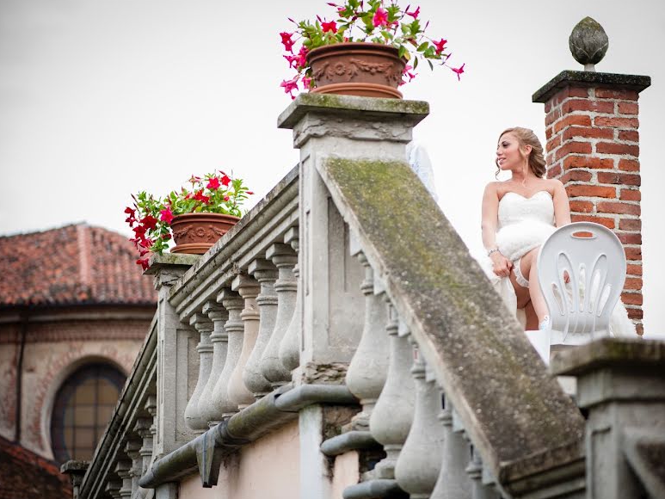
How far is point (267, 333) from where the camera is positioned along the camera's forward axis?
9620 millimetres

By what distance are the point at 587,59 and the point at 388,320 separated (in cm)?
783

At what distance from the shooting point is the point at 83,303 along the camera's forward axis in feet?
163

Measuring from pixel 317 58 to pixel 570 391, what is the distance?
160cm

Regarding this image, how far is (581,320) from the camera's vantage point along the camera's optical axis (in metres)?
9.75

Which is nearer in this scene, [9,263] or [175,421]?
[175,421]

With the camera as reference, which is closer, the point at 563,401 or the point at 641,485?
the point at 641,485

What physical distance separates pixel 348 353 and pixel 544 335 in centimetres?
188

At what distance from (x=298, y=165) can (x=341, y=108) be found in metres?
0.51

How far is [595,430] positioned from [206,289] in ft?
20.6

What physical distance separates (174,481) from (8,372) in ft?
129

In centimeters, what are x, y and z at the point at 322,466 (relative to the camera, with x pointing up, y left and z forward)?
(-76, 4, 796)

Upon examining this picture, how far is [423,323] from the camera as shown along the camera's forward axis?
6.45m

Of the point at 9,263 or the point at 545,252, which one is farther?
the point at 9,263

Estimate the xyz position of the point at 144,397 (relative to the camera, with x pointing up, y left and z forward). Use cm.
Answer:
(-87, 110, 1338)

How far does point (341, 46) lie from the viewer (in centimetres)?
850

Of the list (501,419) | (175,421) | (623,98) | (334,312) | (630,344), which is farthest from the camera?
(623,98)

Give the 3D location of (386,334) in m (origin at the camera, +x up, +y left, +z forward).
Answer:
(-0.28, -0.18, 7.46)

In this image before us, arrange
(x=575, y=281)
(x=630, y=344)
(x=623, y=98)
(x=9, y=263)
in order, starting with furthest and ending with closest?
(x=9, y=263) → (x=623, y=98) → (x=575, y=281) → (x=630, y=344)

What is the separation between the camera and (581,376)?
16.8 ft

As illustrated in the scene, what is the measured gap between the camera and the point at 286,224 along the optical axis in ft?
29.3

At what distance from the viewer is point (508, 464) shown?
553 centimetres

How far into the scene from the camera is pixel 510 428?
5734 millimetres
